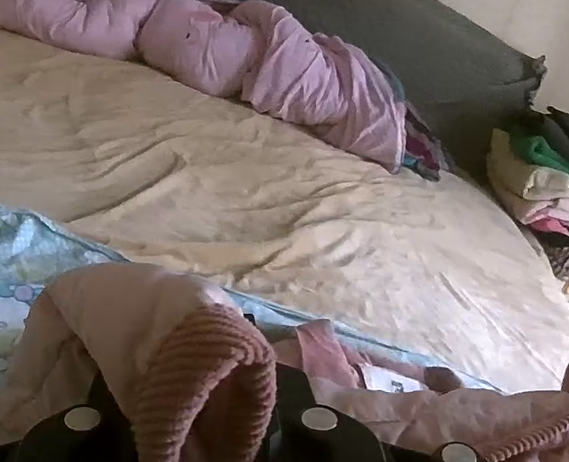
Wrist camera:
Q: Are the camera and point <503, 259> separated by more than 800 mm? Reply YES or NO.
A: YES.
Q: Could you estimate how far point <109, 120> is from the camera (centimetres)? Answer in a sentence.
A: The z-distance from the camera to point <109, 120> is 79 cm.
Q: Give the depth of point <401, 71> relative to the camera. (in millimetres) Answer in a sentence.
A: The distance from the camera to point <401, 71> is 1774 mm.
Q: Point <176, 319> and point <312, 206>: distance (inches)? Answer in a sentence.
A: Point <176, 319> and point <312, 206> sit about 29 in from each other.
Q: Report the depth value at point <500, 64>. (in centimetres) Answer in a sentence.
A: Point <500, 64> has a depth from the camera of 179 cm.
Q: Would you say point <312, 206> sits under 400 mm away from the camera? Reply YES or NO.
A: NO.
